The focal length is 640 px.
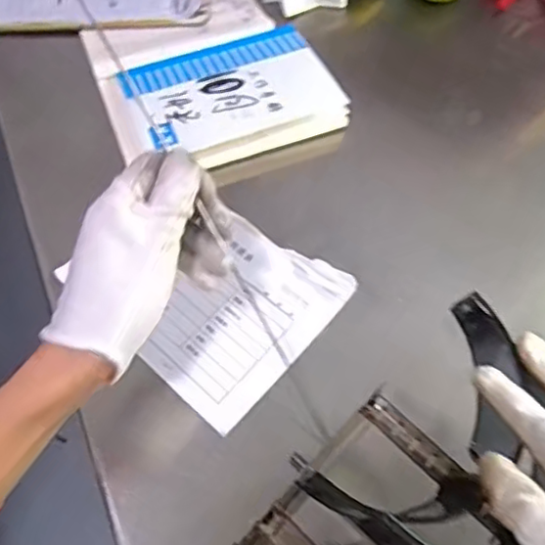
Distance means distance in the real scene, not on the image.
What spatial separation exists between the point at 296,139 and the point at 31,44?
27.1cm

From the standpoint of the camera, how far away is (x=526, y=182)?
81.7cm

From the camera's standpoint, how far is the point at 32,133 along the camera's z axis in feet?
1.627

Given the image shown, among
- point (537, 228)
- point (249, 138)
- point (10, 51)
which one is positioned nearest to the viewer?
point (249, 138)

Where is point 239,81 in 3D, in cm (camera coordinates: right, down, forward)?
(-2.9, -16.6, 54.9)

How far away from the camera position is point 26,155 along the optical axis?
49.9cm

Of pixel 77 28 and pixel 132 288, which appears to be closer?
pixel 132 288

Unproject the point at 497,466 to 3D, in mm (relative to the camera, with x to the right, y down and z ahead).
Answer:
(104, 90, 309)

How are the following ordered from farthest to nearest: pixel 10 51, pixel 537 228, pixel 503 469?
pixel 537 228, pixel 10 51, pixel 503 469

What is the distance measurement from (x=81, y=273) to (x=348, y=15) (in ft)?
1.463

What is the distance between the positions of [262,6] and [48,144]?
0.838ft

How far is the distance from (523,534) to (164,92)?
41.7 cm

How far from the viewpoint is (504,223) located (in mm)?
836

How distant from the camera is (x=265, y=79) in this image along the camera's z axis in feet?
1.798

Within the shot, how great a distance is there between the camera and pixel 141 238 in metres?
0.324

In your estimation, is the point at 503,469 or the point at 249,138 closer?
the point at 503,469

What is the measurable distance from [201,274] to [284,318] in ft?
0.385

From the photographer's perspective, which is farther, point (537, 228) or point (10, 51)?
point (537, 228)

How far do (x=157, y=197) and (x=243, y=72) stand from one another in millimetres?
261

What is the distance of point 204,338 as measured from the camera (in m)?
0.460

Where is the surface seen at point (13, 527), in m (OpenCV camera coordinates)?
(-0.454, 0.445, 1.138)

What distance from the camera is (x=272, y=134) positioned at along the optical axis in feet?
1.734

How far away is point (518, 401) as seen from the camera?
0.328 m
